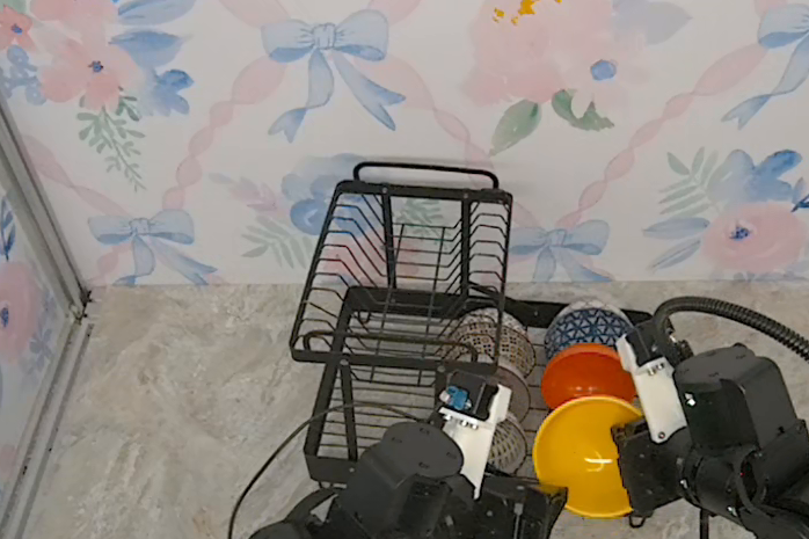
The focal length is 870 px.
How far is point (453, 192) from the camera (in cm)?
100.1
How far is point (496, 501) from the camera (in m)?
0.648
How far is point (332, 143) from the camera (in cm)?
108.5
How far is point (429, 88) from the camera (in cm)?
103.1
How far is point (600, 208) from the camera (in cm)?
116.0
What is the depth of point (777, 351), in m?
1.175
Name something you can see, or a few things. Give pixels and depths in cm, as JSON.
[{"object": "brown checker pattern bowl", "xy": [505, 341], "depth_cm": 111.3}]
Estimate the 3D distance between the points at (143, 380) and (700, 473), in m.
0.767
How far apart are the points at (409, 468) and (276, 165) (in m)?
0.675
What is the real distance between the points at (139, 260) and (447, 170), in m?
0.504
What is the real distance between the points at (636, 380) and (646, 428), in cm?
3.9
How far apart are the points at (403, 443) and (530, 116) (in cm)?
62.9
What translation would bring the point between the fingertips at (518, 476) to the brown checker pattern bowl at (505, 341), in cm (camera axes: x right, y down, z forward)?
1.6, -13.5, 35.7
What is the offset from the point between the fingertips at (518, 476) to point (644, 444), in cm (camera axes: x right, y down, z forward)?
9.3, -3.3, -7.2
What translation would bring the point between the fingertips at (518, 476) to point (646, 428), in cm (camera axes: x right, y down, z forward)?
9.4, -4.6, -7.3
